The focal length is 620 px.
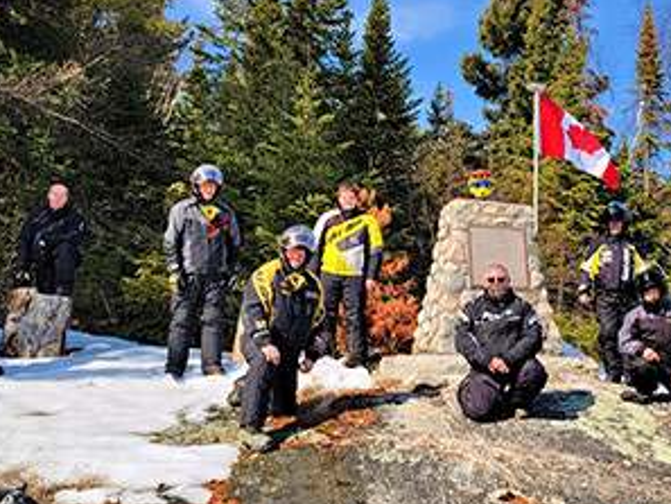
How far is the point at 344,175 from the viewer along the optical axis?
61.1ft

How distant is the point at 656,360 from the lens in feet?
21.1

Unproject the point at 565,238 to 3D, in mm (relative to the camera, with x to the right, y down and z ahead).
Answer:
(6340, -365, 16160)

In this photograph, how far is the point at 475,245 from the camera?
9537mm

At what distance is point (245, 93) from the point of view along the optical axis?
778 inches

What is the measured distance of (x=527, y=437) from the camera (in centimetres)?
560

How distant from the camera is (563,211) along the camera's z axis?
16869mm

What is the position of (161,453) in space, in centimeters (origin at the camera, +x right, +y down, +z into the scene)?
(-129, 154, 521)

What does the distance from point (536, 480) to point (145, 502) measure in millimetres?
2709

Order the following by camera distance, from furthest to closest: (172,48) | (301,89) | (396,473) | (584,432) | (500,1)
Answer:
1. (500,1)
2. (301,89)
3. (172,48)
4. (584,432)
5. (396,473)

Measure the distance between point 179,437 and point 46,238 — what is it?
447 cm

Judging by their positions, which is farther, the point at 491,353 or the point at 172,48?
the point at 172,48

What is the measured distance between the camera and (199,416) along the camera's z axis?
631 centimetres

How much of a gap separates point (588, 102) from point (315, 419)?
18.9 metres

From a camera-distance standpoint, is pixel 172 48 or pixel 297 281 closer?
pixel 297 281

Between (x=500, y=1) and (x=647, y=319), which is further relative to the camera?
(x=500, y=1)

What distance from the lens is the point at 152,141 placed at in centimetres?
1893

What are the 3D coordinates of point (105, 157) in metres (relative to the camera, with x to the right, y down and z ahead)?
(-6.41, -2.78, 19.07)

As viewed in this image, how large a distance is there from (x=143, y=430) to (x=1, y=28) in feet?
40.1

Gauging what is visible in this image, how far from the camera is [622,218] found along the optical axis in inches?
294

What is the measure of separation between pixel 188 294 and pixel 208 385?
3.44 ft

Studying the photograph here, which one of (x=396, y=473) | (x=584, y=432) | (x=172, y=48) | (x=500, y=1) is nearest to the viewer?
(x=396, y=473)

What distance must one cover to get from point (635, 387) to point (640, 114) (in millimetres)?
17703
